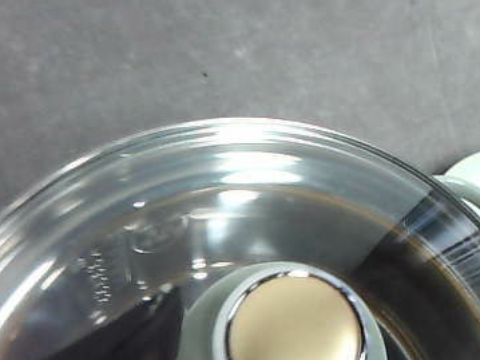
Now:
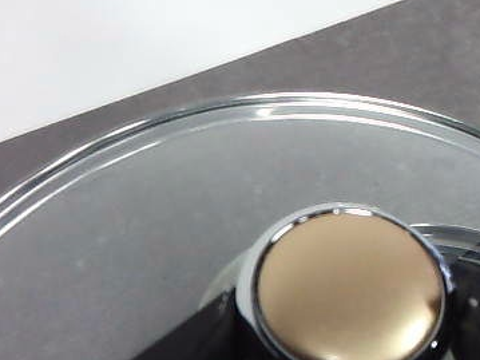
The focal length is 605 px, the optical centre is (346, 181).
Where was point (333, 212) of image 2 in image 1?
moved
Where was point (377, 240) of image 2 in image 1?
moved
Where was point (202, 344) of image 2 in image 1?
on the gripper
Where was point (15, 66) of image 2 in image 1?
out of view
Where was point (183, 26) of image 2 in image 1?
out of view
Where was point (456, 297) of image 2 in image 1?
on the gripper
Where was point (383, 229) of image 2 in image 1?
moved
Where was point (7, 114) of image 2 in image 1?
out of view
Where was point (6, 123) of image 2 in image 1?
out of view
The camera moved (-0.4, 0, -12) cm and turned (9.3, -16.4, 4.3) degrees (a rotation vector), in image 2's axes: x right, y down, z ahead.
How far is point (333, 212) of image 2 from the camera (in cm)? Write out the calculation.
Match in image 1: it moved, so can't triangulate
Estimated depth ≈ 12.9 cm
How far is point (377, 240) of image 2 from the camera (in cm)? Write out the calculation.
Match in image 1: it moved, so can't triangulate
Estimated depth ≈ 12.5 cm
